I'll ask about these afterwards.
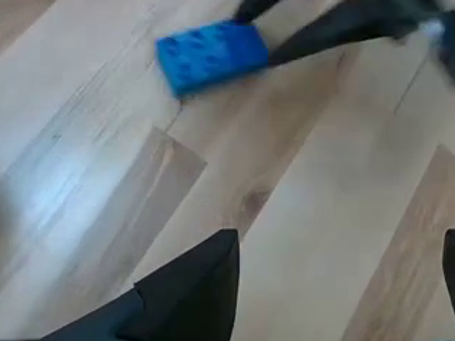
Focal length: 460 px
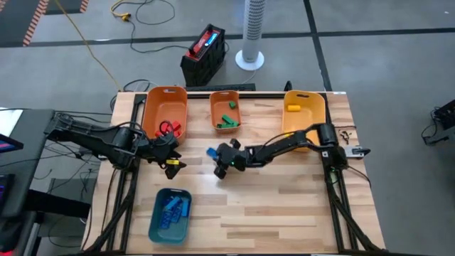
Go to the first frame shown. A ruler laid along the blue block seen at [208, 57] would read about 65 millimetres.
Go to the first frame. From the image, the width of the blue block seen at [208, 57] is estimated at 36 millimetres.
